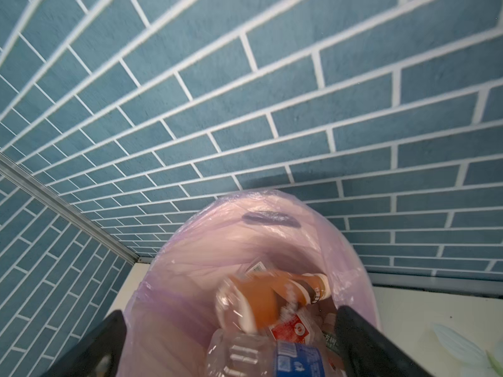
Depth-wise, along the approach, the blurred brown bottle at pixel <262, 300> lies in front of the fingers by 8.2 cm.
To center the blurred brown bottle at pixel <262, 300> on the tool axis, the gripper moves 3.6 cm to the right and 9.1 cm down.
